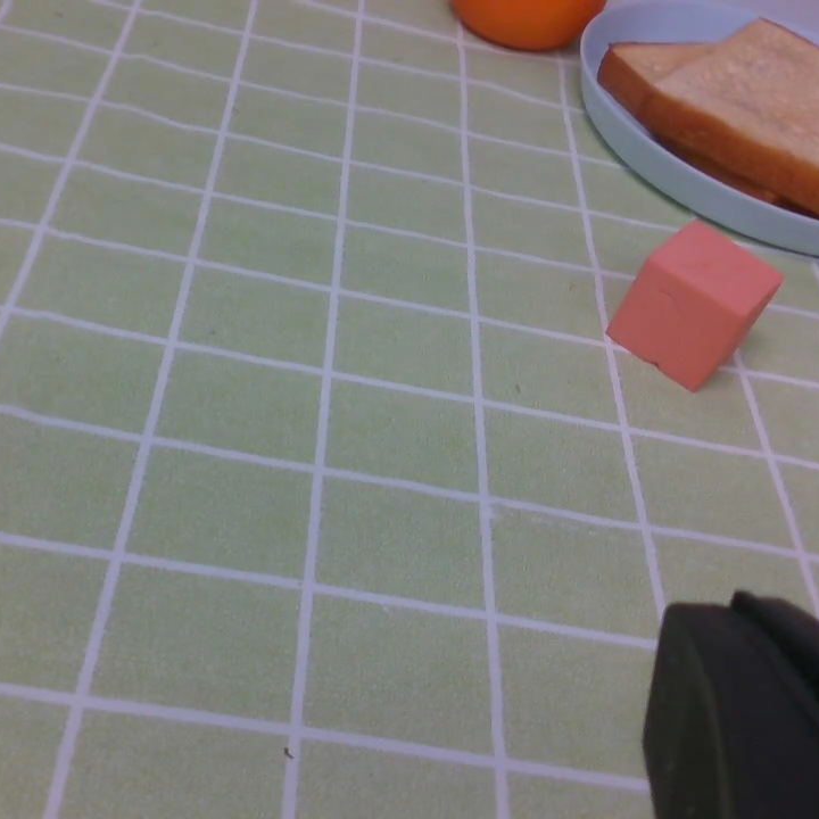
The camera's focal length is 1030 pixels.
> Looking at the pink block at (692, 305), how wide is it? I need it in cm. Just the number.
3.9
